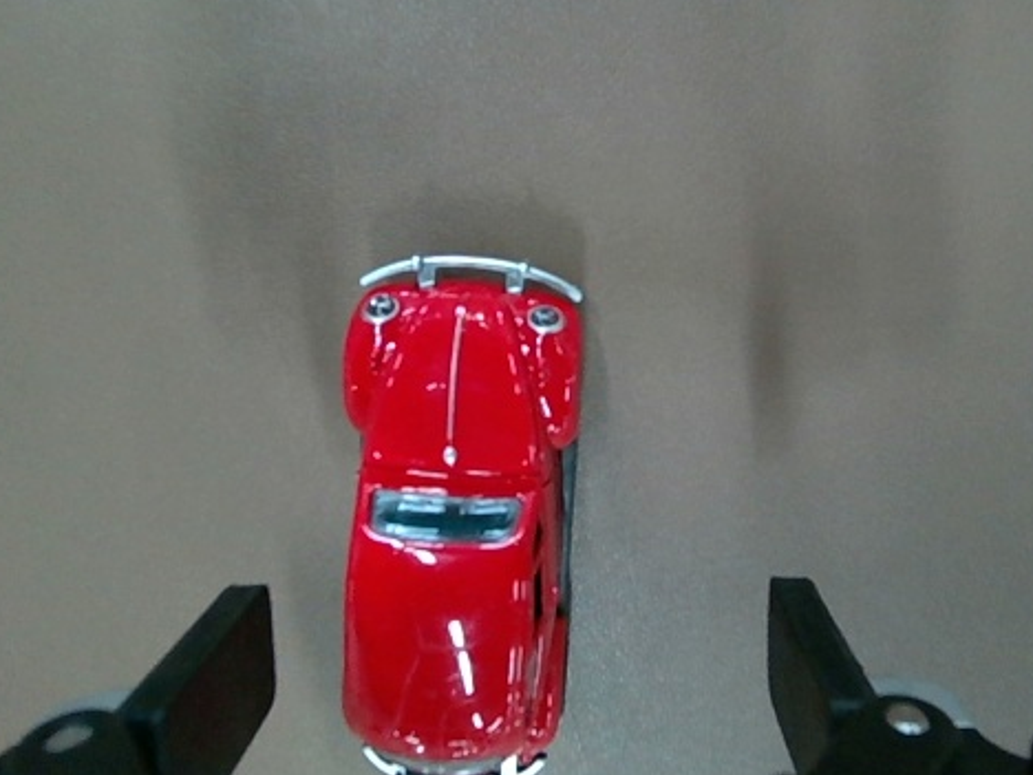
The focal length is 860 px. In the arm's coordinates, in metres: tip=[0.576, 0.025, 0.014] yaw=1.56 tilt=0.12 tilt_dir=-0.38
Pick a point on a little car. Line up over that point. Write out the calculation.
Little car: pixel (451, 537)
Where the gripper would land: (524, 600)
Offset right in the image ≈ -0.011 m
Offset up in the image ≈ 0.021 m
Image right, in the arm's axes = (cos(yaw), sin(yaw)) = (cos(1.56), sin(1.56)) = (0.011, 1.000)
Image up, in the arm's axes = (-sin(yaw), cos(yaw)) = (-1.000, 0.011)
Move = offset right × image right + offset up × image up = -0.011 × (0.011, 1.000) + 0.021 × (-1.000, 0.011) = (-0.021, -0.011) m
Target = tip + move = (0.576, 0.025) + (-0.021, -0.011) = (0.555, 0.014) m
Length of the move = √((-0.021)² + (-0.011)²) = 0.024 m
Already lined up (within 0.02 m)? 0.024 ≥ 0.02, so no
